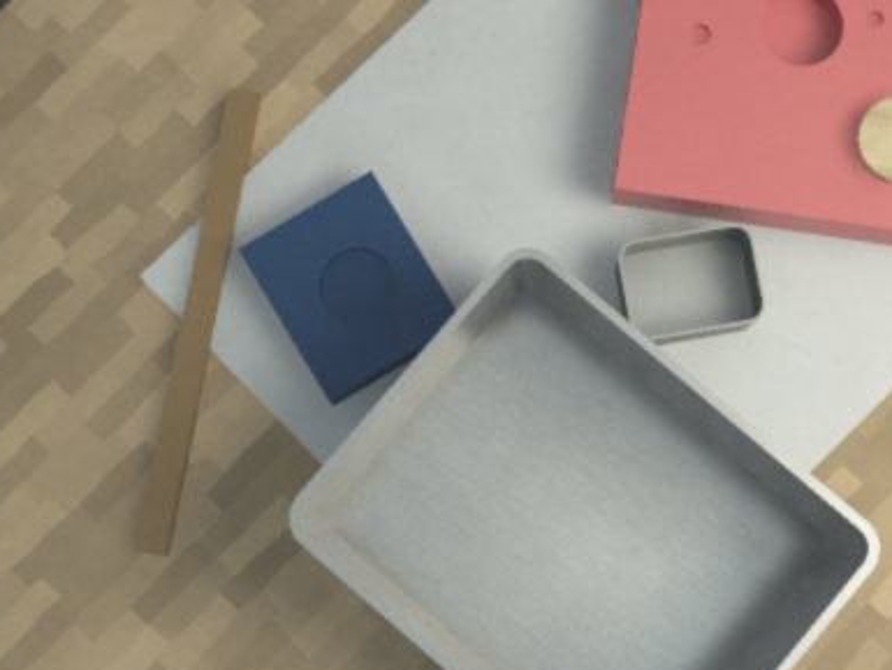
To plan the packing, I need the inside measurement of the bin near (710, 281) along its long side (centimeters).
6.7

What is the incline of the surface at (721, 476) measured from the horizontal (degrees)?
0

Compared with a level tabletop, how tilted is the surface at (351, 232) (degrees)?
0

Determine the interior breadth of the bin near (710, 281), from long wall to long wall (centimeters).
4.9

